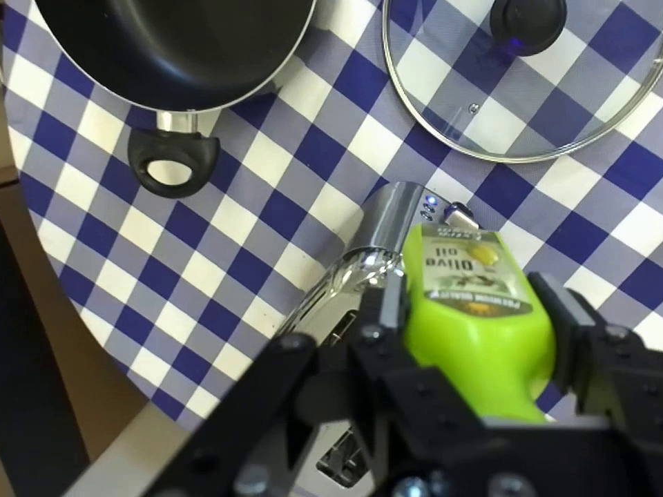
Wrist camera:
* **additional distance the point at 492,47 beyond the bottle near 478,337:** 12.4in
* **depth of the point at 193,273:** 23.9in
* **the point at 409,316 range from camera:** 5.8in
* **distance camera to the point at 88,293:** 25.8in
